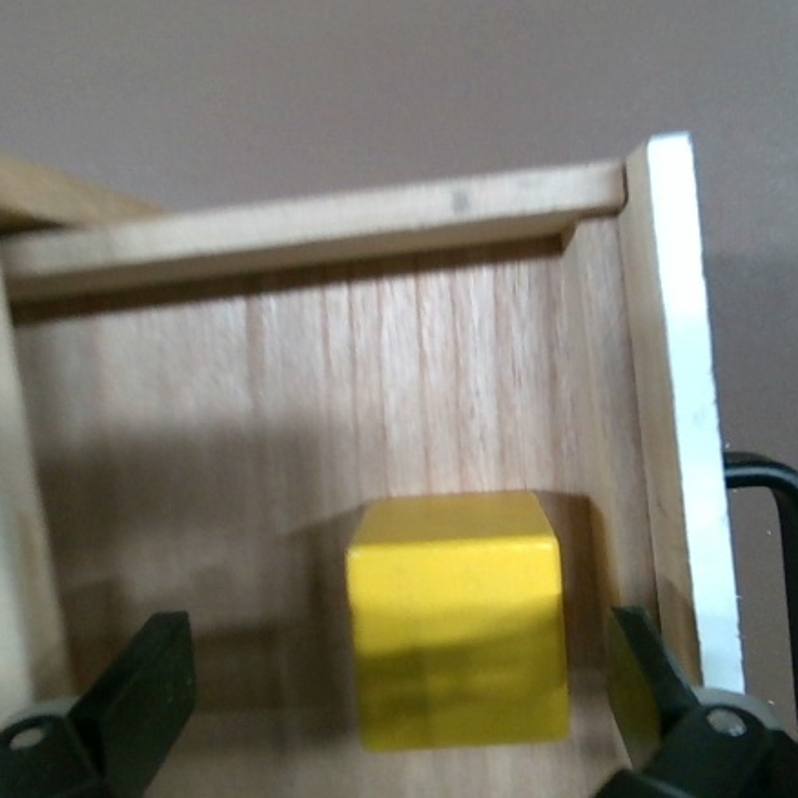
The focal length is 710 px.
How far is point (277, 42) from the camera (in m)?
0.330
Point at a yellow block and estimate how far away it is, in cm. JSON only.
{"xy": [458, 640], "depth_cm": 15.3}
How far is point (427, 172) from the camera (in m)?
0.328
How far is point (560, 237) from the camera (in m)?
0.197
